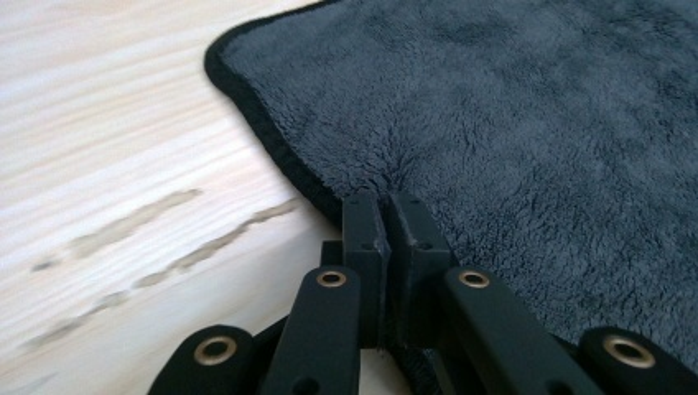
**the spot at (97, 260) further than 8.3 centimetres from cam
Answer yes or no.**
Yes.

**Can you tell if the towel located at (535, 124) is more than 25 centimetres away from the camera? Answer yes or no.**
No.

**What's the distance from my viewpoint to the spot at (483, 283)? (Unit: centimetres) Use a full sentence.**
The camera sees the spot at (483, 283) at a depth of 7.1 centimetres.

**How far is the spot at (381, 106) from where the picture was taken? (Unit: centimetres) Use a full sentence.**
Seen from the camera, the spot at (381, 106) lies at a depth of 16.2 centimetres.

